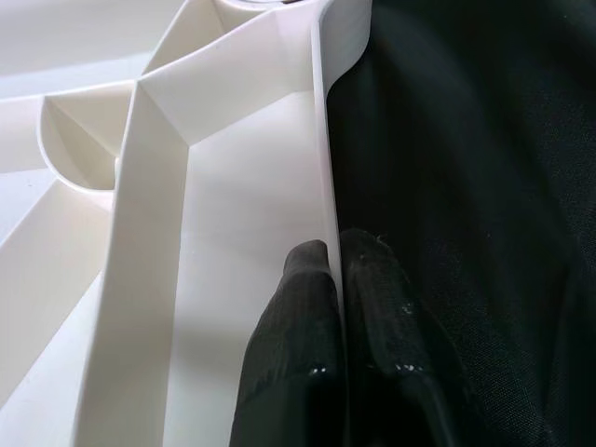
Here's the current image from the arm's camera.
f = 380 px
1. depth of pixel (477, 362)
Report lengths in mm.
Estimated at 89 millimetres.
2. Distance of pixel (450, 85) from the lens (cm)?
Its depth is about 12.5 centimetres.
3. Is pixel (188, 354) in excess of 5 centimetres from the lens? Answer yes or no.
yes
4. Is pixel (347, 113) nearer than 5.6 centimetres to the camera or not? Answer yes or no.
no
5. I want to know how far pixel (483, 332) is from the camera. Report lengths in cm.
Roughly 9.2 centimetres.
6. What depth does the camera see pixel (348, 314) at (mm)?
Somewhere near 67 millimetres.
